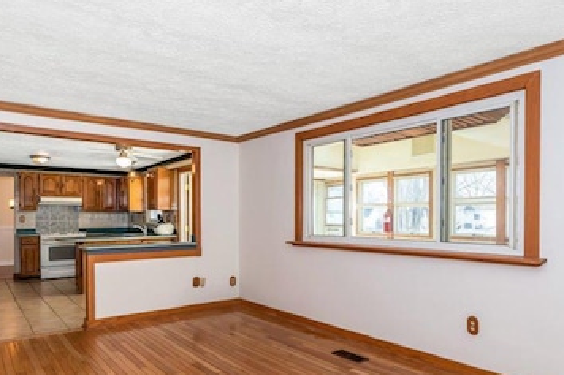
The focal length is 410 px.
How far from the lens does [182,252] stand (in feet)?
17.9

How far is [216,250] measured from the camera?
5.73 metres

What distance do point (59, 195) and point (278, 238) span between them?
5803mm

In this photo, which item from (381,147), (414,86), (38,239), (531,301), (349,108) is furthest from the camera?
(38,239)

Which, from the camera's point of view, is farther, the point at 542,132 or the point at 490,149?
the point at 490,149

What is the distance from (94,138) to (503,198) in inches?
178

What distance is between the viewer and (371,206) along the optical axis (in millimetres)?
5261

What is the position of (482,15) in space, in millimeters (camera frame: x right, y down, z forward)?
(1132, -958, 2297)

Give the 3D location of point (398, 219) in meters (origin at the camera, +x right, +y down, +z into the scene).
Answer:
(1.62, 0.44, 5.52)

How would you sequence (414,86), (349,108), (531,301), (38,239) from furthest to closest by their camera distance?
(38,239)
(349,108)
(414,86)
(531,301)

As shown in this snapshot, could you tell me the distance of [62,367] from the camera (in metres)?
3.51

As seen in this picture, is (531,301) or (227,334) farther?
(227,334)

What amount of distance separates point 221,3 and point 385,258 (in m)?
2.50

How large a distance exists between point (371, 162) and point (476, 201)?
1453mm

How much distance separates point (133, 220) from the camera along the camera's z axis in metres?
9.77

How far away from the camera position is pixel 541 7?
2.18 m

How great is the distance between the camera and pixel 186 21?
8.40ft

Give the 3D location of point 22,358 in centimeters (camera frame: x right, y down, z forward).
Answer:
(-223, 152, 380)

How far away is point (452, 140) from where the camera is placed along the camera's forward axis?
348cm

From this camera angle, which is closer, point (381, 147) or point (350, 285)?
point (350, 285)

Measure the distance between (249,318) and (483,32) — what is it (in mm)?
3899

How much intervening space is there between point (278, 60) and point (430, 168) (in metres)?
3.05

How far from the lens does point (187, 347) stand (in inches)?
155
